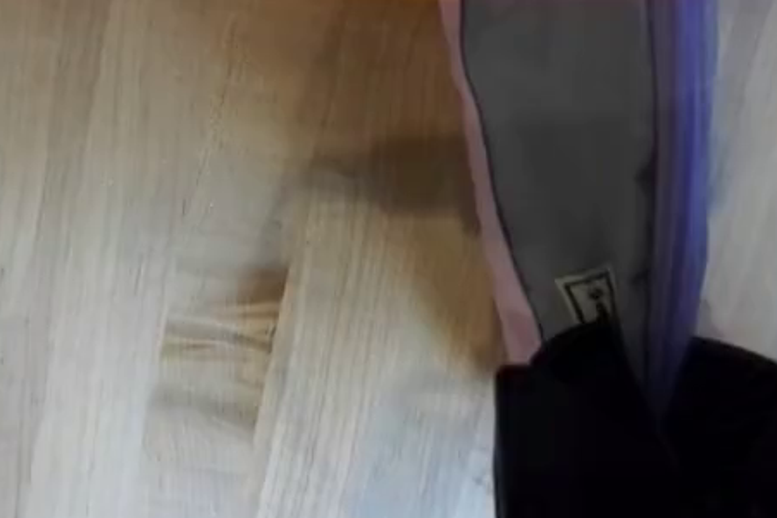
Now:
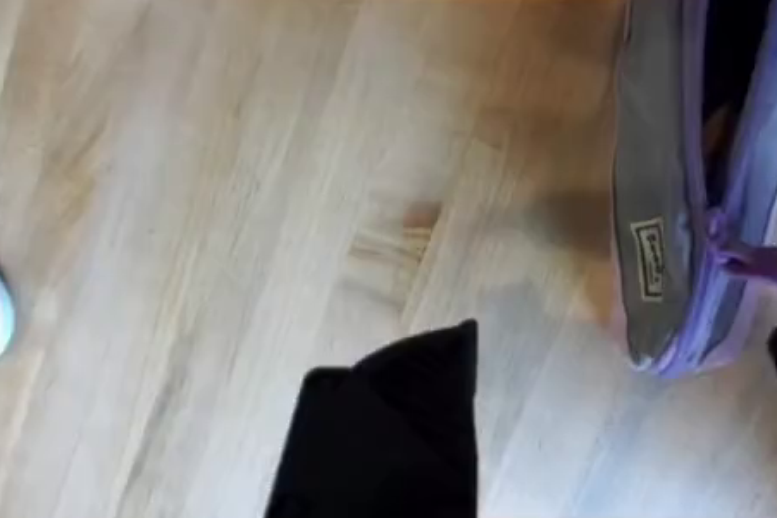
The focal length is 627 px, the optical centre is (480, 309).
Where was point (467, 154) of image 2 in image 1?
[313, 189]
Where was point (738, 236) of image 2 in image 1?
moved
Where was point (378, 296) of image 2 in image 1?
[216, 408]
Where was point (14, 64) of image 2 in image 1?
out of view
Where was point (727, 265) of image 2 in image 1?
moved
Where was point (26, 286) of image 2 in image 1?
out of view
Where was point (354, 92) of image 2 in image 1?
[126, 117]
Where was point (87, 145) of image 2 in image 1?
out of view
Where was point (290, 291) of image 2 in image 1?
[83, 419]
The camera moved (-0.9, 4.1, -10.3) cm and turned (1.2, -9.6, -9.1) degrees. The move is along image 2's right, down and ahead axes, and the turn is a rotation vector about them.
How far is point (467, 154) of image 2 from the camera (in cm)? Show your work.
Match in image 1: (313, 189)
Lens distortion: small
Corrected for the turn = (313, 189) rotated by (-1.2, 9.6, 9.1) degrees = (441, 190)
Parallax in y = 190 - 154 = 36 px
Pixels from centre = 190 - 309 = -119 px
Depth = (focal length · move down - pixels from centre · move ahead) / parallax = (627 · 4.1 - (-119) · (-10.3)) / 36 = (2570.7 - 1225.7) / 36 = 1345 / 36 = 37.4 cm
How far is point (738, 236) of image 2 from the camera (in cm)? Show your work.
Match in image 1: it moved, so can't triangulate
Depth by eye ≈ 25.4 cm
